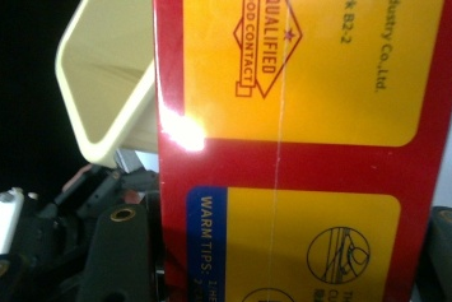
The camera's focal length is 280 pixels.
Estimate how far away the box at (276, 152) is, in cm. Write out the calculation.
Physical size ≈ 6.2 cm
Endpoints: (159, 152), (442, 152)
Size in the image = 442 - 159 = 283 px
Depth = focal length · physical size / size in the image = 280 · 6.2 / 283 = 6.1 cm
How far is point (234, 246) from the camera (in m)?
0.067
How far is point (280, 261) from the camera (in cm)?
6.7
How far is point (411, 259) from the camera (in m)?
0.066
